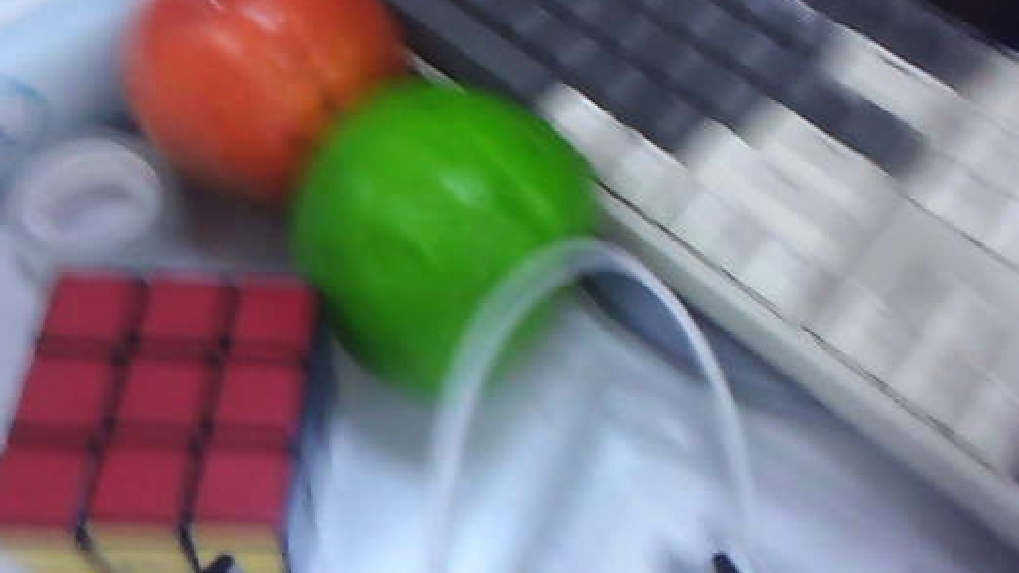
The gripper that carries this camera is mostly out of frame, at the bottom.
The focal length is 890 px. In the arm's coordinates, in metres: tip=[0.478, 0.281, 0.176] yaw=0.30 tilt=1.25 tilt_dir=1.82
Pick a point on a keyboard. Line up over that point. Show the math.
Keyboard: pixel (906, 214)
Where the gripper would land: below the picture
Offset right in the picture ≈ 0.124 m
Offset up in the picture ≈ 0.141 m
Picture right, in the arm's axes = (cos(yaw), sin(yaw)) = (cos(0.30), sin(0.30)) = (0.955, 0.296)
Picture up, in the arm's axes = (-sin(yaw), cos(yaw)) = (-0.296, 0.955)
Move = offset right · picture right + offset up · picture up = 0.124 · (0.955, 0.296) + 0.141 · (-0.296, 0.955) = (0.077, 0.171) m
Target = tip + move = (0.478, 0.281) + (0.077, 0.171) = (0.555, 0.452) m
Length of the move = √(0.077² + 0.171²) = 0.188 m
Lined up to begin with (within 0.02 m)? 0.188 ≥ 0.02, so no
